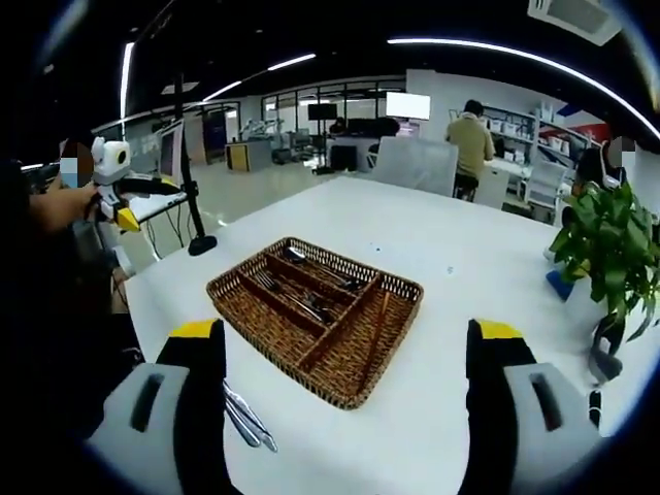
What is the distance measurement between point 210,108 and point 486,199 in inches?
285.28

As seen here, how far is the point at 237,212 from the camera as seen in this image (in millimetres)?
2777

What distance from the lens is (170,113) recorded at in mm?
4289

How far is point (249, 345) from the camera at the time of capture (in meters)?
0.311

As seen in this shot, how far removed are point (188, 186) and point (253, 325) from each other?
653mm

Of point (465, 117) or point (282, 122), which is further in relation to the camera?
point (282, 122)

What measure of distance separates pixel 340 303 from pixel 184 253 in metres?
0.514

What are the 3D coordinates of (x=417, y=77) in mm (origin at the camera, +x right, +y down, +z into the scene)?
(1820, -3649, 4084)

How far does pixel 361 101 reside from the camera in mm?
5249

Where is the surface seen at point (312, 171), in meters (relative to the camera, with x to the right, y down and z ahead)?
(-0.609, -1.246, 4.553)

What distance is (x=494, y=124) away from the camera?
11.485 ft

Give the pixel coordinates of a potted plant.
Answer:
(609, 248)

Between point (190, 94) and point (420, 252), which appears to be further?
point (190, 94)

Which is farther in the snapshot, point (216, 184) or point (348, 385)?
point (216, 184)

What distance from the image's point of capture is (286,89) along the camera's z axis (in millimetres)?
5472

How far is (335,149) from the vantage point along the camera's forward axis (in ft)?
14.673

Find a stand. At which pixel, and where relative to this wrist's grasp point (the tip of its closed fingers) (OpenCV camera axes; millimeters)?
(196, 242), offset (-446, -15, 422)

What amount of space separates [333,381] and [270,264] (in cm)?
30.2

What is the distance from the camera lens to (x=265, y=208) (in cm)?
83.4

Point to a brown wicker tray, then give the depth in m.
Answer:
(340, 397), 0.206 m
